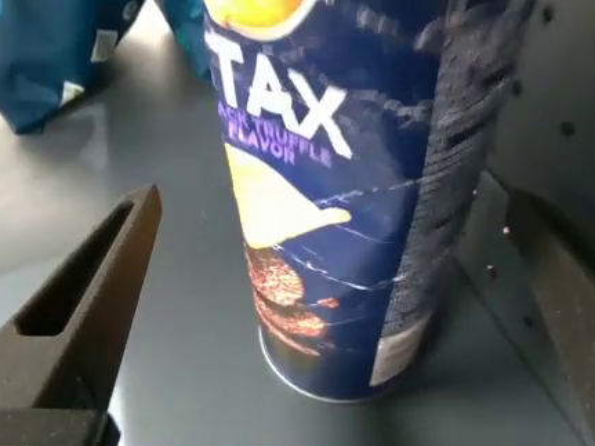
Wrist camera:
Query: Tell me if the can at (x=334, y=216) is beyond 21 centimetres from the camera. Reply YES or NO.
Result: NO
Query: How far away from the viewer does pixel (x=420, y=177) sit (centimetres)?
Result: In camera coordinates, pixel (x=420, y=177) has a depth of 8.5 centimetres.
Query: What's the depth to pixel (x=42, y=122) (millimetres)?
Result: The depth of pixel (x=42, y=122) is 281 millimetres.
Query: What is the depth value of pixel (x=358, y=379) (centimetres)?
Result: The depth of pixel (x=358, y=379) is 14.6 centimetres.
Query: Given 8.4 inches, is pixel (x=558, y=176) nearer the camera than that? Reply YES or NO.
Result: YES
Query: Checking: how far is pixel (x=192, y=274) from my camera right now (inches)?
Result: Seen from the camera, pixel (x=192, y=274) lies at a depth of 8.3 inches.
